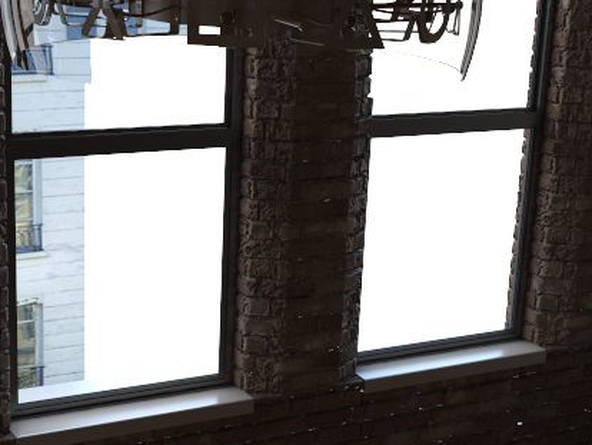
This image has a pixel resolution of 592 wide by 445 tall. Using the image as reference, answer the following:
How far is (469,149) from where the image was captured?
538 centimetres

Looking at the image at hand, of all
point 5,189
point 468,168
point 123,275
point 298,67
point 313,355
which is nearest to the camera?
point 298,67

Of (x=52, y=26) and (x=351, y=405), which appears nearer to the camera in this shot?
(x=52, y=26)

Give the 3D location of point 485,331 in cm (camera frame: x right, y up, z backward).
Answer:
(85, -49, -567)

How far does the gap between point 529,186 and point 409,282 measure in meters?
0.71

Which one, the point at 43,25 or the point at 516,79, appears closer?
the point at 43,25

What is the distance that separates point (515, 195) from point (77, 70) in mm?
3905

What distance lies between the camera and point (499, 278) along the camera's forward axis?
5633mm

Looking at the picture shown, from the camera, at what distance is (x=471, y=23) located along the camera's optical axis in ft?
6.60

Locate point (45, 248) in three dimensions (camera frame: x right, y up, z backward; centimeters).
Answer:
(-90, -9, -455)

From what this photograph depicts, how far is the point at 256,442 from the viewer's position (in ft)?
16.4

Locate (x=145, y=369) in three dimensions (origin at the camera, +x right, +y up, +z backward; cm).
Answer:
(-58, -57, -487)

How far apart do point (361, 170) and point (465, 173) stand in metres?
0.63

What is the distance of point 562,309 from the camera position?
5656mm

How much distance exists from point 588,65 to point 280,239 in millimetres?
1582

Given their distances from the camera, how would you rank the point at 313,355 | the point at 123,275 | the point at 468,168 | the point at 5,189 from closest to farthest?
1. the point at 5,189
2. the point at 123,275
3. the point at 313,355
4. the point at 468,168

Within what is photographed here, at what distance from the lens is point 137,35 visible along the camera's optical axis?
180 centimetres

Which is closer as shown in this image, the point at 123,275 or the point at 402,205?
the point at 123,275

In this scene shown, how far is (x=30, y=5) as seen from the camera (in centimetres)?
190

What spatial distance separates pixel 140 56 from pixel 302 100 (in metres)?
2.93

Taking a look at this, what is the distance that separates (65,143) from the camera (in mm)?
4477

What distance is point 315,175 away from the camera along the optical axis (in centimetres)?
482

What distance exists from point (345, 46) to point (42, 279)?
2964 millimetres
